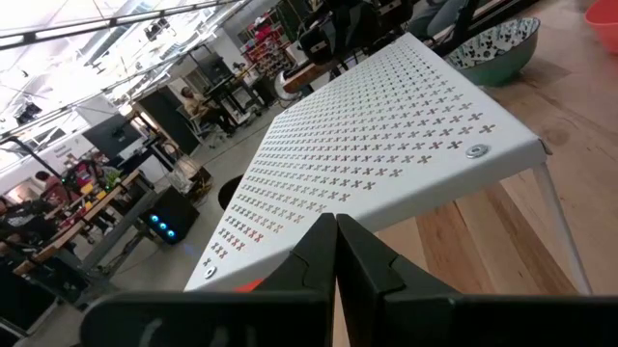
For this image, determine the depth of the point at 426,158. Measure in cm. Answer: I'd estimate 15.8 centimetres.
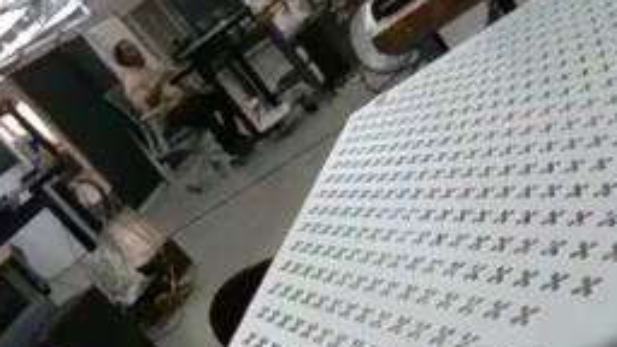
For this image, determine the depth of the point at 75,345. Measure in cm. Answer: I'd estimate 369.8 centimetres.
